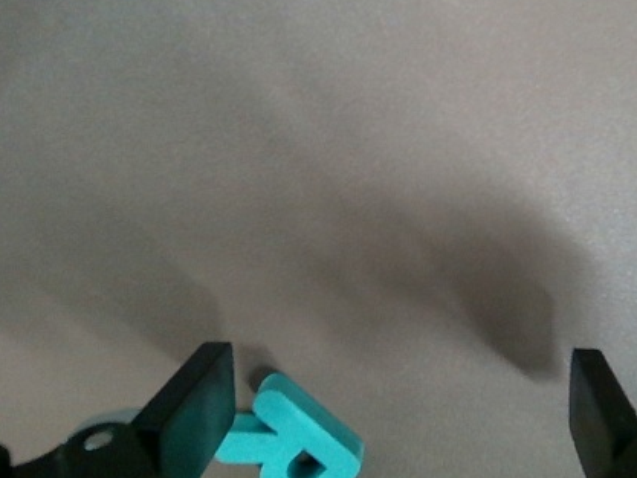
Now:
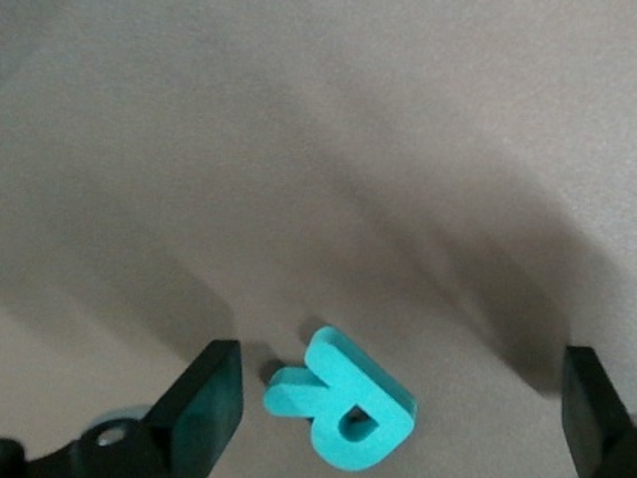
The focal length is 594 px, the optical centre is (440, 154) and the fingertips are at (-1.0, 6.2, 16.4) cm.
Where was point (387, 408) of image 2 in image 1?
[334, 452]
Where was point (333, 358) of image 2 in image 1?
[281, 405]
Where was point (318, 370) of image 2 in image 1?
[266, 417]
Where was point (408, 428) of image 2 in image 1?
[355, 470]
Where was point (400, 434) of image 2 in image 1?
[347, 476]
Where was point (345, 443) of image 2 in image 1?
out of view
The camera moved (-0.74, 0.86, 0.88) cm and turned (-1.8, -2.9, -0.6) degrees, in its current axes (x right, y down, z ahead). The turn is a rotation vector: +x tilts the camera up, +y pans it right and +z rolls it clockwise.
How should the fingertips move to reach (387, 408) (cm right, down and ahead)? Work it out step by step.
In image 1: (334, 452)
Lens distortion: small
With the camera's turn undone = (334, 452) rotated by (1.8, 2.9, 0.6) degrees = (363, 426)
Shift in x = 363 − 387 = -24 px
Pixels from centre = 363 − 440 = -77 px
Depth = (focal length × move right − pixels from centre × move ahead) / shift = (594 × (-0.74) − (-77) × 0.88) / (-24) = (-439.56 − (-67.76)) / (-24) = -371.8 / (-24) = 15.5 cm
Right of the camera = (x − centre x) × depth / focal length = (387 − 440) × 15.5 / 594 = -1.4 cm
Down from the camera = (y − centre y) × depth / focal length = (408 − 154) × 15.5 / 594 = 6.6 cm
From the fingertips = (right, down, depth) − fingertips = (-1.4, 6.6, 15.5) − (-1.0, 6.2, 16.4) = (-0.4, 0.4, -0.9) cm
Between the fingers? yes
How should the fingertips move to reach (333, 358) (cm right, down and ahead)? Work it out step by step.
In image 1: (281, 405)
Lens distortion: small
With the camera's turn undone = (281, 405) rotated by (1.8, 2.9, 0.6) degrees = (312, 379)
Shift in x = 312 − 333 = -21 px
Pixels from centre = 312 − 440 = -128 px
Depth = (focal length × move right − pixels from centre × move ahead) / shift = (594 × (-0.74) − (-128) × 0.88) / (-21) = (-439.56 − (-112.64)) / (-21) = -326.92 / (-21) = 15.6 cm
Right of the camera = (x − centre x) × depth / focal length = (333 − 440) × 15.6 / 594 = -2.8 cm
Down from the camera = (y − centre y) × depth / focal length = (358 − 154) × 15.6 / 594 = 5.4 cm
From the fingertips = (right, down, depth) − fingertips = (-2.8, 5.4, 15.6) − (-1.0, 6.2, 16.4) = (-1.8, -0.8, -0.8) cm
Between the fingers? yes
